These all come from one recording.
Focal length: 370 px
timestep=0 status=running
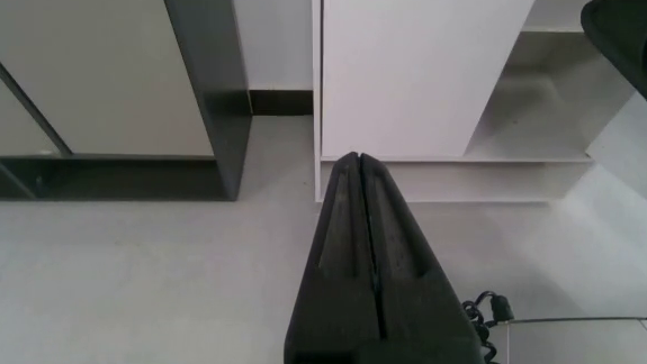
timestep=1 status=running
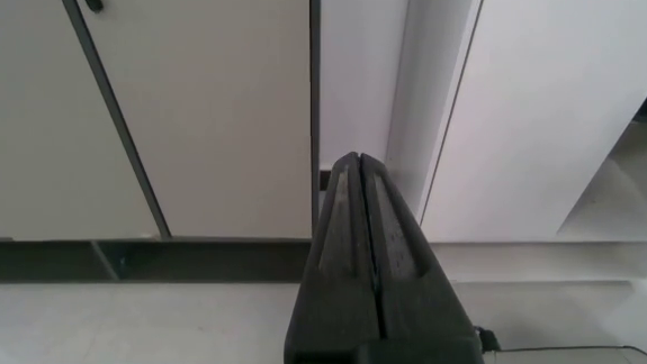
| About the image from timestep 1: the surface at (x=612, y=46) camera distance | 36.4 cm |
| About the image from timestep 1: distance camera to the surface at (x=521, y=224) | 53.7 cm |
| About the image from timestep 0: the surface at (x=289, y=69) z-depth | 70.9 cm |
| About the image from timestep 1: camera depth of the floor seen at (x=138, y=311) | 60.1 cm |
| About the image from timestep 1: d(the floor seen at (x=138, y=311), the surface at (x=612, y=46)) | 72.8 cm |
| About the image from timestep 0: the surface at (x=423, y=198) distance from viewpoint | 63.8 cm |
